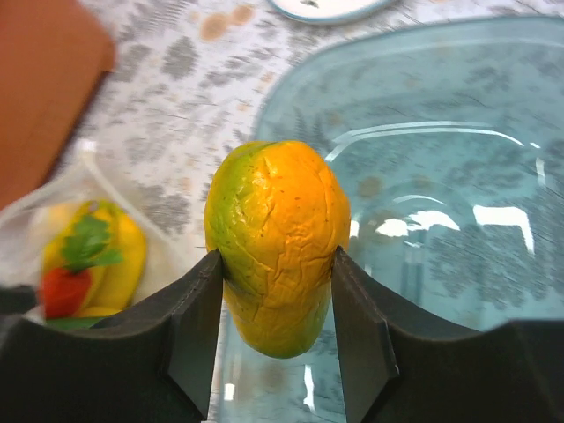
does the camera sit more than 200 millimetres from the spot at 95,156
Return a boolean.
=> True
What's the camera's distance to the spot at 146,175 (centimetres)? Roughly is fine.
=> Roughly 43 centimetres.
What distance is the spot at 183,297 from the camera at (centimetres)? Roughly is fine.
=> Roughly 9 centimetres.
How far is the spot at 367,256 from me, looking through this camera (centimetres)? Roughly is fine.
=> Roughly 31 centimetres.
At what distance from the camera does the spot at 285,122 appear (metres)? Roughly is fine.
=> Roughly 0.36 metres.
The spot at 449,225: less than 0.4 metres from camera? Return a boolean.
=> True
